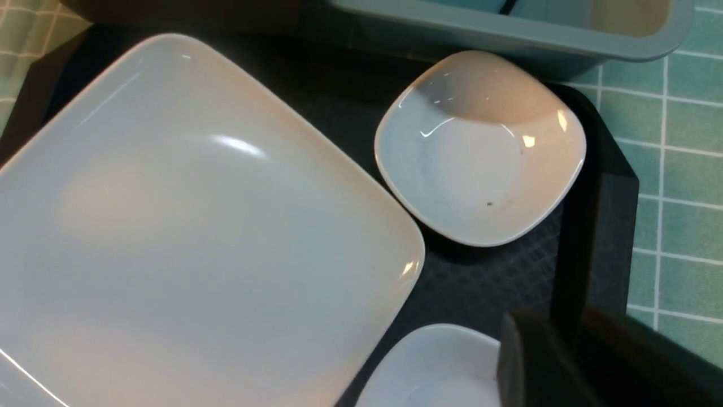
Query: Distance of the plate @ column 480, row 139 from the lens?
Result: 36.8 centimetres
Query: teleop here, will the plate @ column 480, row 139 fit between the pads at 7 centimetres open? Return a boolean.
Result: false
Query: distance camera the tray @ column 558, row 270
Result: 34.6 centimetres
